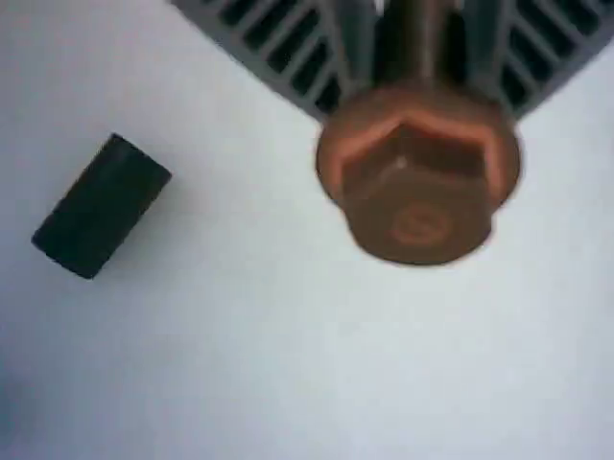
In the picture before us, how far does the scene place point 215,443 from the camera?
10.72 inches

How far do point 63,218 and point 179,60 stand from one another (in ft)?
0.317

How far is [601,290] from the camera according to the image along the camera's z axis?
0.257 meters

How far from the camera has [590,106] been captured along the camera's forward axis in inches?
9.12

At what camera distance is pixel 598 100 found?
0.231m

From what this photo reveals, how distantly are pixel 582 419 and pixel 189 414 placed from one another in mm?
249

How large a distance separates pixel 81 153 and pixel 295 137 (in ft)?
0.376

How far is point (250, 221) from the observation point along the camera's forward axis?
0.798ft

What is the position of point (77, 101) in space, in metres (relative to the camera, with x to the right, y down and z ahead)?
(-0.114, -0.064, 0.228)

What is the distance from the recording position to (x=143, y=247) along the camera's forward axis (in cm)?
24.5

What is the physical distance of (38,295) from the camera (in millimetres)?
250

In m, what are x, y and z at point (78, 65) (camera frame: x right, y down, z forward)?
(-0.112, -0.081, 0.224)

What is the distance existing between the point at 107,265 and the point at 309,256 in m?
0.114

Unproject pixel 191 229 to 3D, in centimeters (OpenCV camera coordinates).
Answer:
(-5.9, 0.3, 24.4)

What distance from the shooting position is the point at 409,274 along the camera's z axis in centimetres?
25.2

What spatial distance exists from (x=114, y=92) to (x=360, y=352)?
0.200 metres

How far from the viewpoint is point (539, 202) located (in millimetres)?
243

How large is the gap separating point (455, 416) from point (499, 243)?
0.372ft
